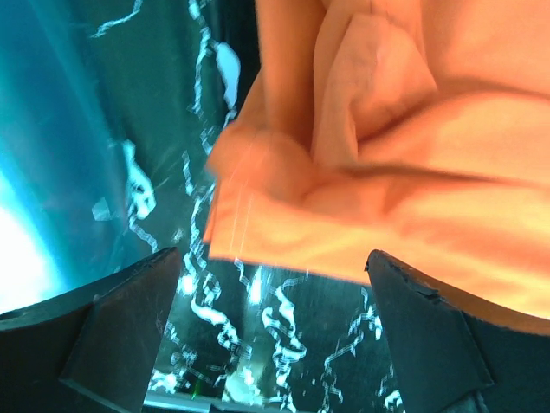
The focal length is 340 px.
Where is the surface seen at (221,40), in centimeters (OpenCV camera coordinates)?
(-2.1, -6.6, 13.3)

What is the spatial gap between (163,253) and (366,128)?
9.1 centimetres

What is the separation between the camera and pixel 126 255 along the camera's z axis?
0.694 feet

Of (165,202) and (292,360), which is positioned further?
(292,360)

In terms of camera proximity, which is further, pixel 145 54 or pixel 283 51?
pixel 145 54

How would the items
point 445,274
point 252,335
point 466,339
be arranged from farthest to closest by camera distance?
point 252,335, point 445,274, point 466,339

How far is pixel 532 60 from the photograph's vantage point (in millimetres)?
119

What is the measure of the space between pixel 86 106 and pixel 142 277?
0.305 feet

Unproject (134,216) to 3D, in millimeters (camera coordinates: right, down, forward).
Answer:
(-85, 6, 204)

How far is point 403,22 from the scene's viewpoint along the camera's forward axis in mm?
101

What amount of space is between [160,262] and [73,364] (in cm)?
5.6

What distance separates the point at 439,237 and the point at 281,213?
78 mm

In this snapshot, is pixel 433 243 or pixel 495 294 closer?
pixel 433 243

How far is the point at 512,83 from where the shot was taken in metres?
0.125

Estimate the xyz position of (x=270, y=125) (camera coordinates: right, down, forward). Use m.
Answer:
(-0.002, -0.029, 0.124)

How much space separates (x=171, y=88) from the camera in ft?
0.488

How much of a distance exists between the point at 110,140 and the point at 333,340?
0.211 meters

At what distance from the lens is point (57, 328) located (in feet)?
0.227

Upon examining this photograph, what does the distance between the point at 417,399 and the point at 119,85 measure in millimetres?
166

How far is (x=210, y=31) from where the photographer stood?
13.2 cm

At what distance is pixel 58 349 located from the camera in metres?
0.070

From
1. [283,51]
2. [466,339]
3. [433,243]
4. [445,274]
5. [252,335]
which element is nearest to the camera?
[466,339]

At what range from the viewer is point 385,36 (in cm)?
9.8
